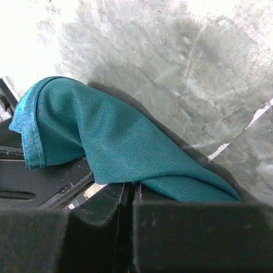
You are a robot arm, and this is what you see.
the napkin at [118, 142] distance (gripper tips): 1.6 in
